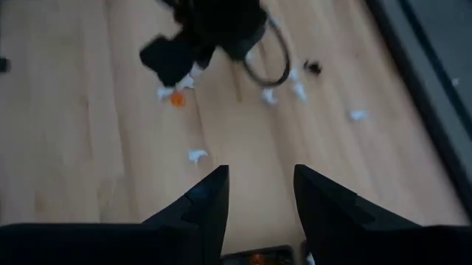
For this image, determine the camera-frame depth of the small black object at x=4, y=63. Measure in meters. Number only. 0.423
